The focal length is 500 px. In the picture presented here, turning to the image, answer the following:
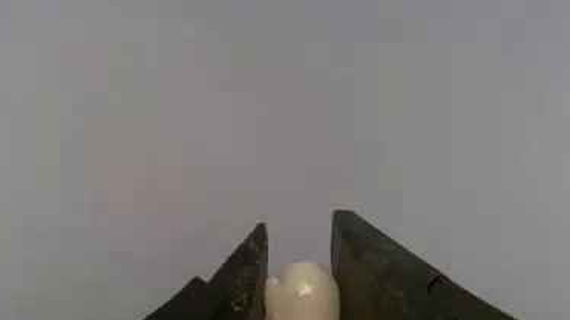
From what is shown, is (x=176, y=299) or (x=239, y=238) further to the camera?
(x=239, y=238)

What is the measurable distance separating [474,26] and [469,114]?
30 millimetres

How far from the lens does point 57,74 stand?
140 mm

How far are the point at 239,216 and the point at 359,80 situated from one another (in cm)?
5.6

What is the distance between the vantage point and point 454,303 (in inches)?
2.73

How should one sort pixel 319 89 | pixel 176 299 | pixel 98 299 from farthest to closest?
pixel 319 89 → pixel 98 299 → pixel 176 299

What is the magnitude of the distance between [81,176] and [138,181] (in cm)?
1.6

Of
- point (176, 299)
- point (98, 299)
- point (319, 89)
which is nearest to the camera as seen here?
point (176, 299)

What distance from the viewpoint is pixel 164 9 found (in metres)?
0.150

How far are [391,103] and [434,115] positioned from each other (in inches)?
0.53

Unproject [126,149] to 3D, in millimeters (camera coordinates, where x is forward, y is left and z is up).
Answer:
(138, 46, 3)

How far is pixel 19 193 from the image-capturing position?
0.429ft

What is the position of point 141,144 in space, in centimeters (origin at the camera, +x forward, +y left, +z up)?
(13.9, 4.1, 0.4)

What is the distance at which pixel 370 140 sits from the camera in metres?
0.150

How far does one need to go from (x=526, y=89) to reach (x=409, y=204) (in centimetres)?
5.5

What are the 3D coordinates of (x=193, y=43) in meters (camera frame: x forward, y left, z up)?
(0.149, 0.028, 0.036)

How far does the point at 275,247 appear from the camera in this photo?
13.9 centimetres

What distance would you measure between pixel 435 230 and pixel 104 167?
96 mm

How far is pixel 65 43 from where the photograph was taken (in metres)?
0.143

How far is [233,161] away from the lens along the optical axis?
142 mm

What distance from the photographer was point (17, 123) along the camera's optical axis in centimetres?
13.5

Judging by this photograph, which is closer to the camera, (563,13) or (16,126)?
(16,126)

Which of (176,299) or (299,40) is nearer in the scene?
(176,299)
